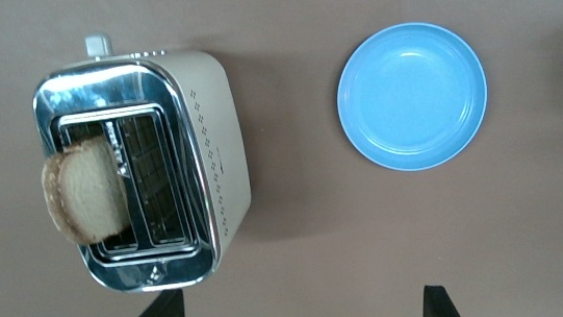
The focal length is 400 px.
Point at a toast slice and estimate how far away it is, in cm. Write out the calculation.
Pixel: (82, 184)
Endpoints: (70, 147), (100, 241)
Apparent size = √((100 - 70)² + (241 - 147)²) = 99 px
Actual size ≈ 9.7 cm
Depth = focal length · actual size / apparent size = 400 · 9.7 / 99 = 39.2 cm
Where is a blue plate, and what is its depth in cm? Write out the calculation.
Pixel: (413, 82)
Endpoints: (338, 96), (486, 96)
Apparent size = 486 - 338 = 148 px
Actual size ≈ 19.7 cm
Depth = focal length · actual size / apparent size = 400 · 19.7 / 148 = 53.2 cm
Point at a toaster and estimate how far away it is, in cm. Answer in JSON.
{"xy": [160, 105], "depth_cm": 38.4}
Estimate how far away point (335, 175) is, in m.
0.59
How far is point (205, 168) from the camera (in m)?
0.42
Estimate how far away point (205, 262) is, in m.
0.43
